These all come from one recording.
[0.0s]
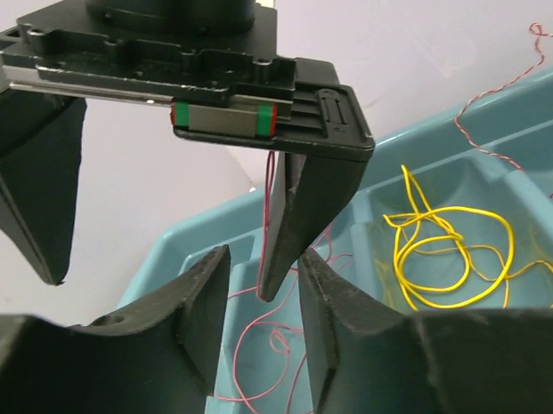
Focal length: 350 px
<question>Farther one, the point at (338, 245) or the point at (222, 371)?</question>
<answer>point at (338, 245)</answer>
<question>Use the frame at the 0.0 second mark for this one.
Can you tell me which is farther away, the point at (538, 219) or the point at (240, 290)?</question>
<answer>point at (240, 290)</answer>
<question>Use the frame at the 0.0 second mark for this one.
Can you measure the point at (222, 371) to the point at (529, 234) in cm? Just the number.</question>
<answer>23.9</answer>
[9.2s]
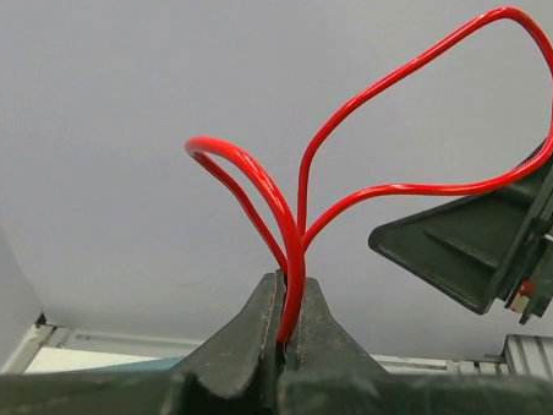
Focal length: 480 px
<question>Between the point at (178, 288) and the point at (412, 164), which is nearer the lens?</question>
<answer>point at (412, 164)</answer>
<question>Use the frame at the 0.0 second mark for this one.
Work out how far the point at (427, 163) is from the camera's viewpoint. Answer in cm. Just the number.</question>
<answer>34.2</answer>
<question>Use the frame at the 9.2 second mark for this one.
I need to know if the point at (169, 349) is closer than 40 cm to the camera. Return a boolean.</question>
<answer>false</answer>
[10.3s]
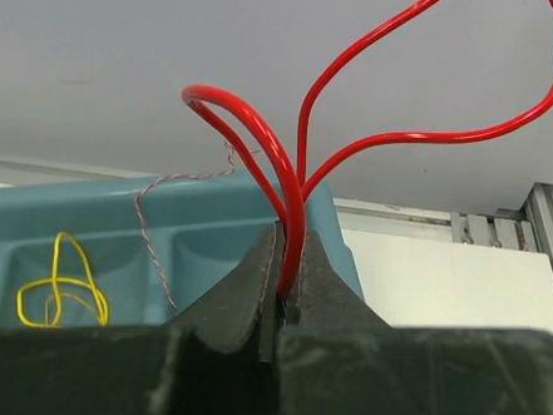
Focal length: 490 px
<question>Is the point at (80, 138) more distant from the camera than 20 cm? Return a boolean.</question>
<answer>true</answer>
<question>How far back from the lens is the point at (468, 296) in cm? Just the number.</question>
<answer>44.2</answer>
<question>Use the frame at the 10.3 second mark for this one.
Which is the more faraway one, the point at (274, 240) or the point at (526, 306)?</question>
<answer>point at (526, 306)</answer>
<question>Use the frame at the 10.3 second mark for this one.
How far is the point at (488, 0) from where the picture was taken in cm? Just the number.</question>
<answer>36.9</answer>
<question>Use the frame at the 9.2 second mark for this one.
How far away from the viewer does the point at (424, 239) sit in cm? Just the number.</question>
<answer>26.2</answer>
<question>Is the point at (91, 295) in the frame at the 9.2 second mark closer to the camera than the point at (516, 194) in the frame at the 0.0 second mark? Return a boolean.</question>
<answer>false</answer>
